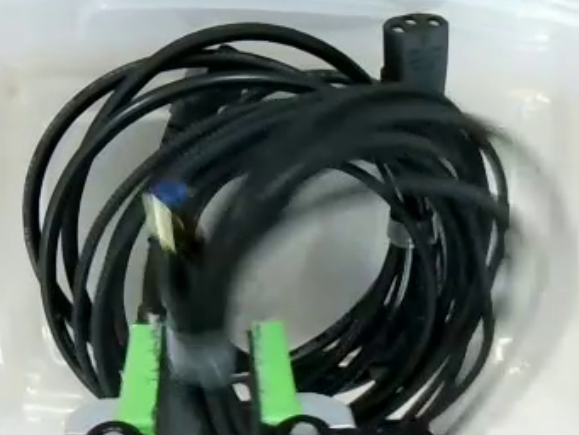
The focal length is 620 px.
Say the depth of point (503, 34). 0.241 metres
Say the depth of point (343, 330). 0.252 metres
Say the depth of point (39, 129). 0.250 metres
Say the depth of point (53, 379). 0.268 metres
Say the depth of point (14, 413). 0.258 metres
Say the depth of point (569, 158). 0.306 metres
